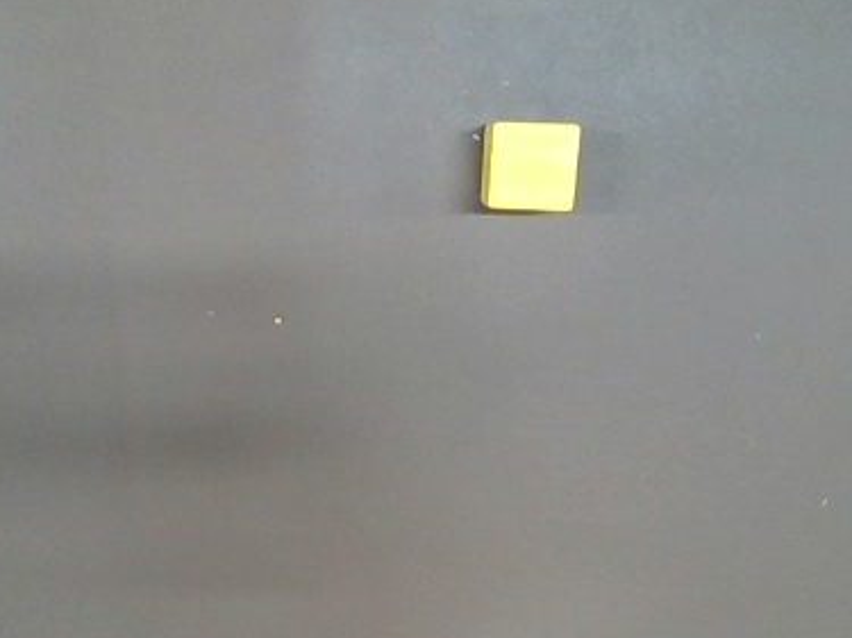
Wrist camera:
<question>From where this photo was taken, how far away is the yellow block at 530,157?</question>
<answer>About 51.2 centimeters from the camera.</answer>
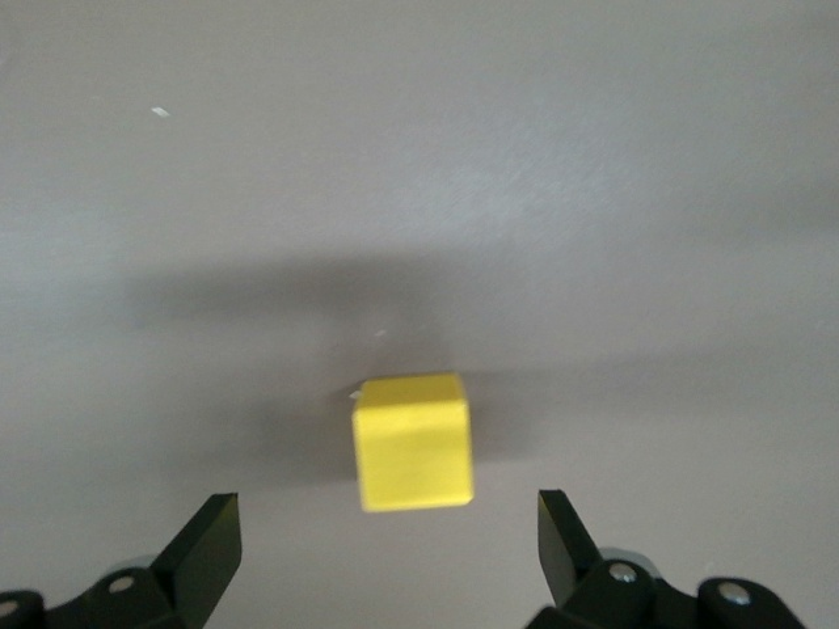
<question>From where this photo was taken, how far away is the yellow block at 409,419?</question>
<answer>About 23.6 centimeters from the camera.</answer>
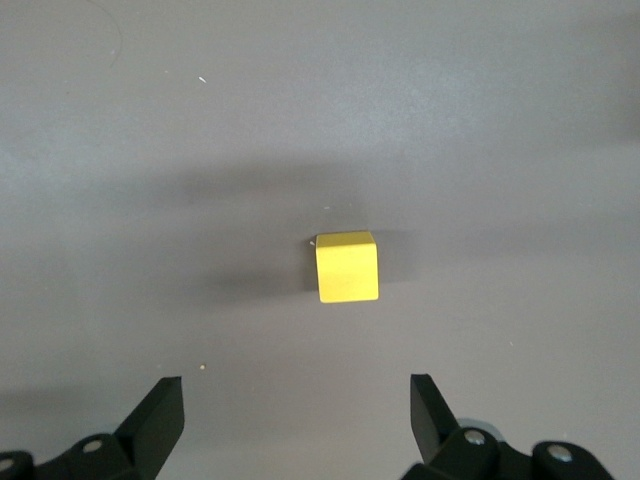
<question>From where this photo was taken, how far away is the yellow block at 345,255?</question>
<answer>About 32.6 centimeters from the camera.</answer>
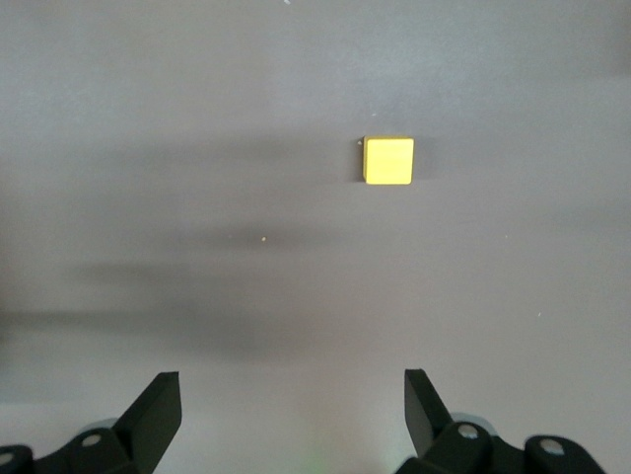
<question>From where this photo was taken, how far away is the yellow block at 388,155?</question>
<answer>About 42.3 centimeters from the camera.</answer>
